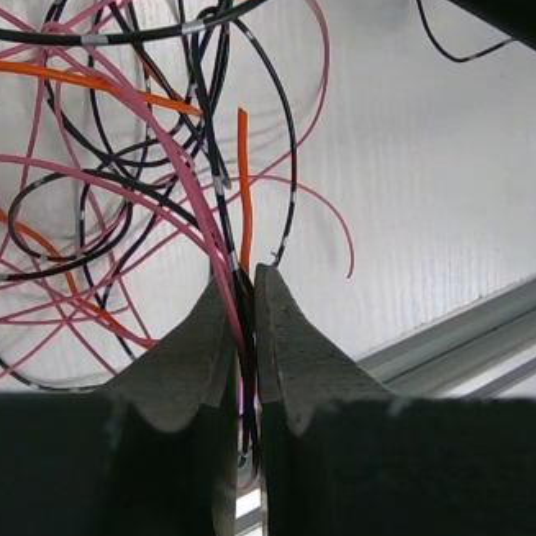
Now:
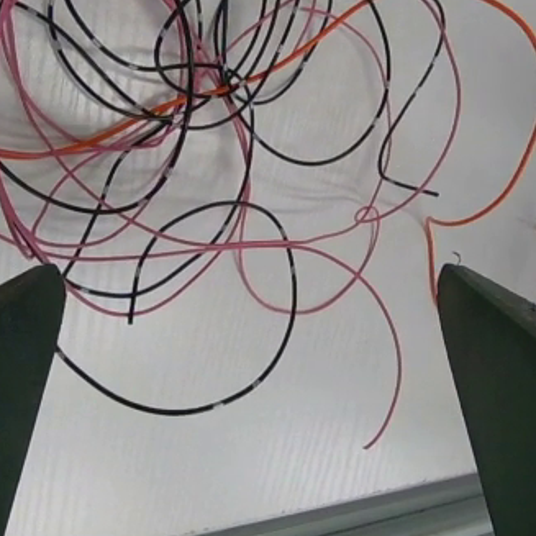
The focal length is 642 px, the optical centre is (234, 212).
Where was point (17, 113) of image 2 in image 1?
out of view
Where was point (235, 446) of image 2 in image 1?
hidden
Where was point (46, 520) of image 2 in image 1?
out of view
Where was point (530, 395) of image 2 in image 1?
on the gripper
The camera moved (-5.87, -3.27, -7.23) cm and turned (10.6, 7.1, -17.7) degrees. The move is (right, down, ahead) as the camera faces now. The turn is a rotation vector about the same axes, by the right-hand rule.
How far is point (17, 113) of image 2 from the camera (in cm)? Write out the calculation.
Same point in image 1: out of view, so can't triangulate
Depth by eye ≈ 20.2 cm
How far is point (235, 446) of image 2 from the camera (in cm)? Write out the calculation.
Same point in image 1: hidden, so can't triangulate
Depth by eye ≈ 28.7 cm
